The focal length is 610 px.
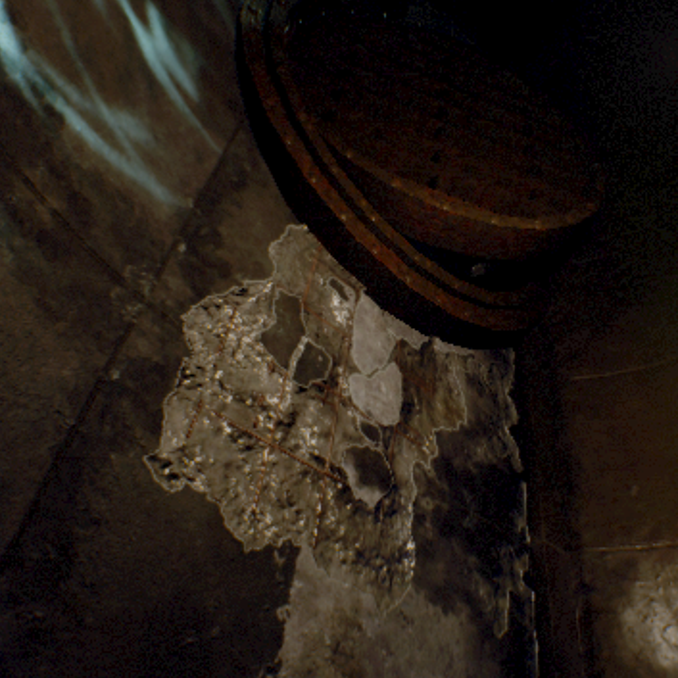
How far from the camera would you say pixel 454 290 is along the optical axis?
3.69 meters

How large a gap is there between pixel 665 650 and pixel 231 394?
251 centimetres

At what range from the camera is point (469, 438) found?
362cm

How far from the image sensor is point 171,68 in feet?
9.66

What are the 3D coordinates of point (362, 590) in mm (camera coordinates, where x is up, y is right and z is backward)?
(-1033, 112, -2615)

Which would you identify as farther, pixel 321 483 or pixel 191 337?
pixel 321 483

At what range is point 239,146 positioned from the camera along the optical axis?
327 cm

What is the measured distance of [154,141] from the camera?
2.73 m

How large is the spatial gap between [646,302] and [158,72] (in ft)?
11.9

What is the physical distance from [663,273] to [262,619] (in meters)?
3.81

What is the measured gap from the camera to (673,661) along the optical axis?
2.97 m

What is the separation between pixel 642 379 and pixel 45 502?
361 centimetres

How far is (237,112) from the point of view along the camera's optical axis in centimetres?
337

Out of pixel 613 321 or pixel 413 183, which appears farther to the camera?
pixel 613 321

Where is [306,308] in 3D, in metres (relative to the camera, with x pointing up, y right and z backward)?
(0.17, -0.15, -3.16)

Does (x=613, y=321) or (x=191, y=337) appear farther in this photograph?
(x=613, y=321)

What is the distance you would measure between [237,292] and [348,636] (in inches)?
59.2

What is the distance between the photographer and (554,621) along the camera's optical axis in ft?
10.4

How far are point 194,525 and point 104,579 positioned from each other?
350 mm

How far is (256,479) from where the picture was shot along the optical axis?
2.51 m

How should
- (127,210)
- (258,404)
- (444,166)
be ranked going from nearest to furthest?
1. (127,210)
2. (258,404)
3. (444,166)

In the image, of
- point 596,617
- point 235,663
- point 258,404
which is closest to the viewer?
point 235,663

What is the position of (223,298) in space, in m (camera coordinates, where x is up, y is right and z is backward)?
(0.19, -0.49, -2.78)
